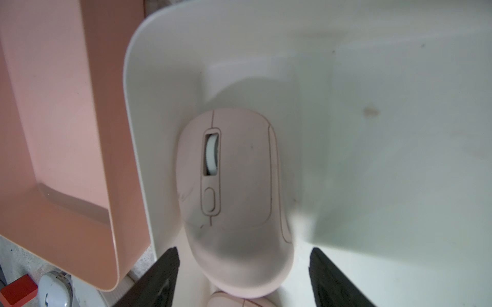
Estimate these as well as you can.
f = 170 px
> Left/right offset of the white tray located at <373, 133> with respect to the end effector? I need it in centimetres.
6.2 cm right, approximately.
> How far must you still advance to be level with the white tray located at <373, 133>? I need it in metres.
Close to 0.015 m.
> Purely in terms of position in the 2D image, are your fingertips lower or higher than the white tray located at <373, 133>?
In the 2D image, the fingertips appear lower than the white tray located at <373, 133>.
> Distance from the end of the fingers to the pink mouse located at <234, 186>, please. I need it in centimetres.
4.0 cm, roughly.
